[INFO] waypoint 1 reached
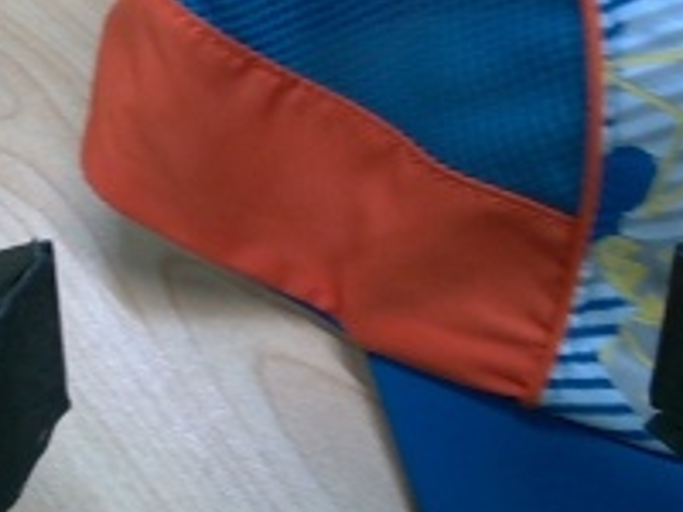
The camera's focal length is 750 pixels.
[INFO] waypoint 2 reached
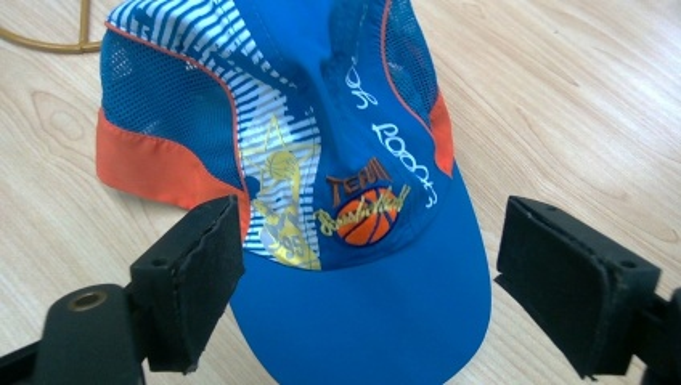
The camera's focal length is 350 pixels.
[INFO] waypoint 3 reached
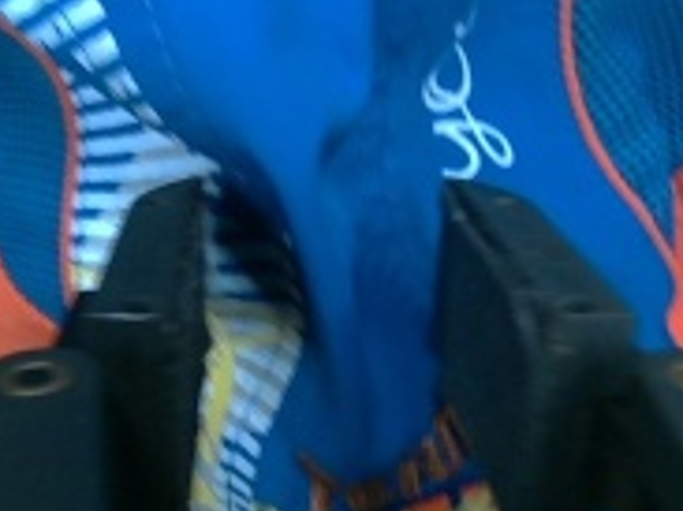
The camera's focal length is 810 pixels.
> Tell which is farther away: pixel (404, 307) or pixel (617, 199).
pixel (617, 199)
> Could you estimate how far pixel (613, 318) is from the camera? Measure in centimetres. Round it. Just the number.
7
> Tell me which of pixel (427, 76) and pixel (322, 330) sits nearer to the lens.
pixel (322, 330)
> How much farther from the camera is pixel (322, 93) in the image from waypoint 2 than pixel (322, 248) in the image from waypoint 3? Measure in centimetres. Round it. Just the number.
4
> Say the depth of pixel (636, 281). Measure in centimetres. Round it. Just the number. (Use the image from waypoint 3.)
13
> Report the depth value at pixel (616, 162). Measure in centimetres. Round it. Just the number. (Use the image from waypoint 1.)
11
